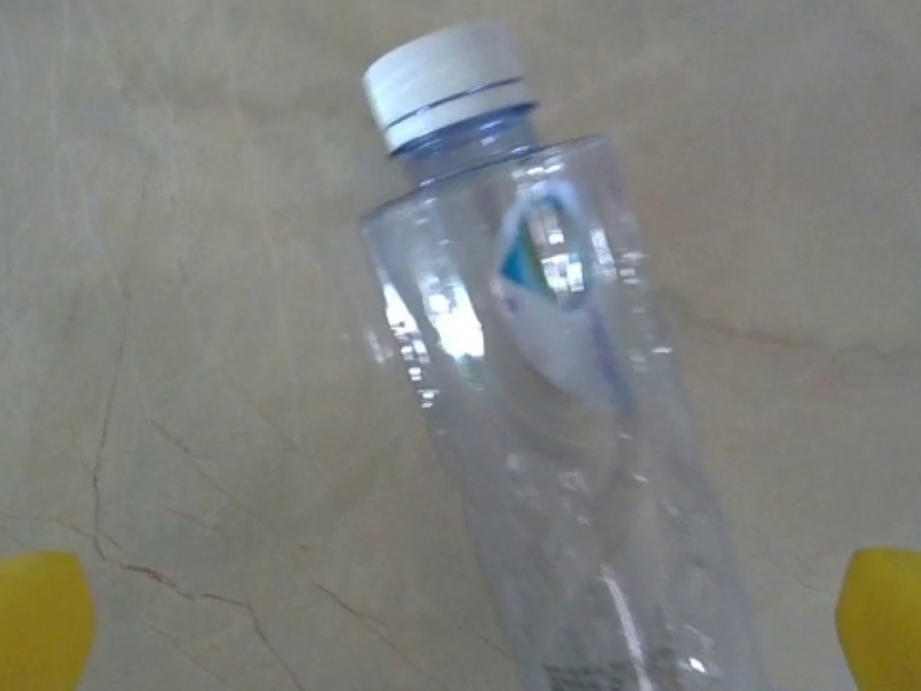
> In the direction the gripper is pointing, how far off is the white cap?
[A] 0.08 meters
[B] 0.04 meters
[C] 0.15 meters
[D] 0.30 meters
[A]
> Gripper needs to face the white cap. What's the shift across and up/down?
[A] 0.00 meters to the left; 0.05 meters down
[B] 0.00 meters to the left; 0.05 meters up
[B]
